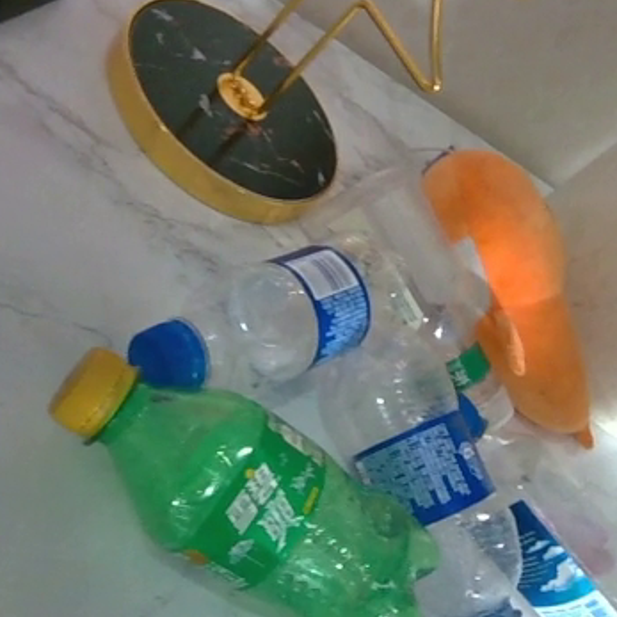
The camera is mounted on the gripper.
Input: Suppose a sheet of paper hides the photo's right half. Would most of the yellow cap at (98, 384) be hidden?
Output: no
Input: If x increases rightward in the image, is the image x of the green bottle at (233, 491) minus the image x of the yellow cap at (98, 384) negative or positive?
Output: positive
